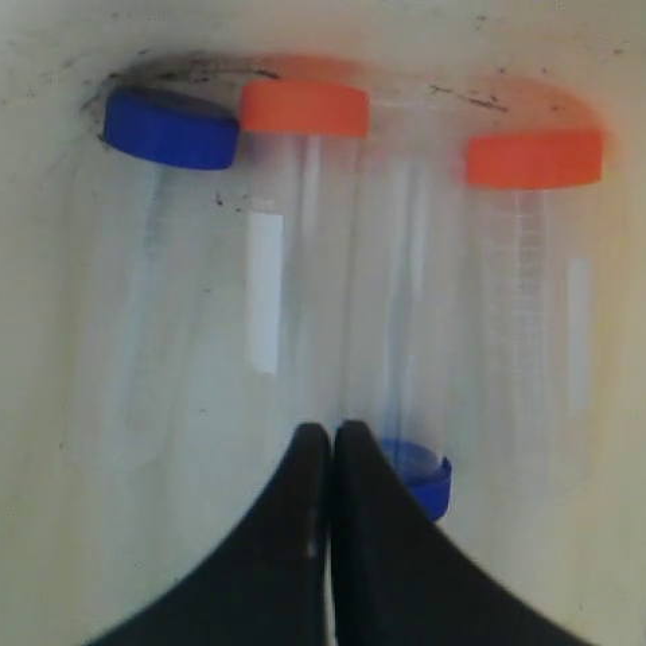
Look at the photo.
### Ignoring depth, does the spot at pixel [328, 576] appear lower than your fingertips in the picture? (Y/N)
Y

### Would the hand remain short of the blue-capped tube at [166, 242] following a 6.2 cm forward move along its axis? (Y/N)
Y

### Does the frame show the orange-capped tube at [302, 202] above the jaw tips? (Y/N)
Y

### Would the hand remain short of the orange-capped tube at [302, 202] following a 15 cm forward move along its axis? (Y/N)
N

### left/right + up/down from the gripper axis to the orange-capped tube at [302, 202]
0.9 cm to the left, 3.0 cm up

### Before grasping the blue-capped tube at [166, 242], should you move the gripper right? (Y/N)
N

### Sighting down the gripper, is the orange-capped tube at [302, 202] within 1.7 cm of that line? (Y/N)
N

